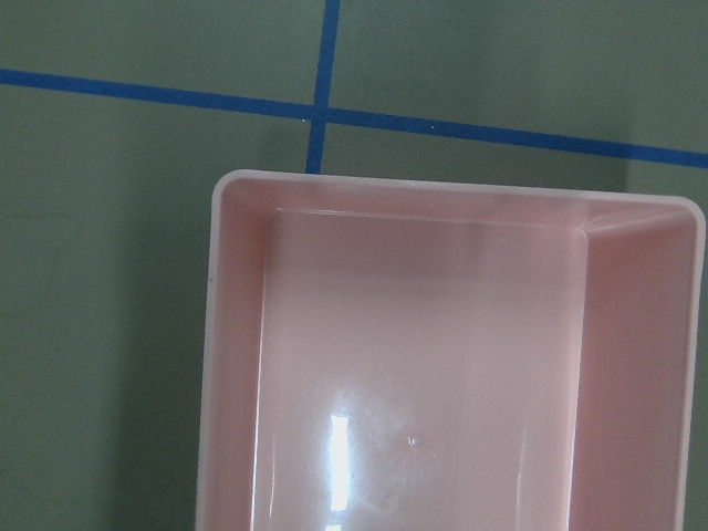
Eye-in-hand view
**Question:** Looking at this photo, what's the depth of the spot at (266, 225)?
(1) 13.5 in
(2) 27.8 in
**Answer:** 1

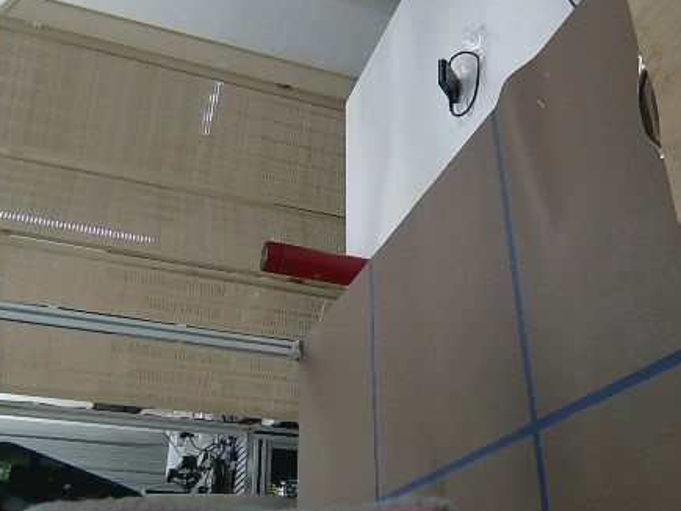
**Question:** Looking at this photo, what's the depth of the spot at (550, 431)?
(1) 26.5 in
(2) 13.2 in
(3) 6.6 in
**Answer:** 1

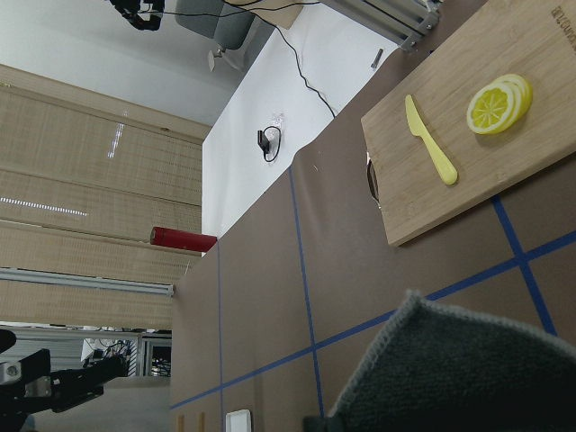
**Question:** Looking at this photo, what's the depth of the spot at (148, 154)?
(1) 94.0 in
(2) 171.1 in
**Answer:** 1

